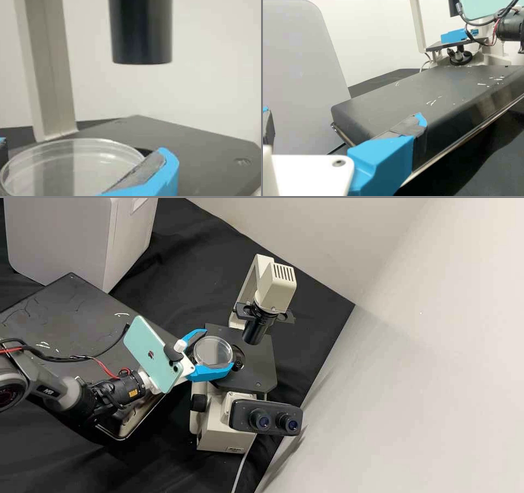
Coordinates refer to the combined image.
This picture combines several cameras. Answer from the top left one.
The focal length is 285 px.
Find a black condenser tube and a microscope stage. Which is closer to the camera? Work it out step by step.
Black condenser tube: at (139, 14), depth ≈ 19.0 cm
Microscope stage: at (209, 161), depth ≈ 22.4 cm
Depths: 19.0 < 22.4
Answer: black condenser tube
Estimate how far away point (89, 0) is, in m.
0.531
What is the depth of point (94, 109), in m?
0.606
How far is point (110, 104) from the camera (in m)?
0.578
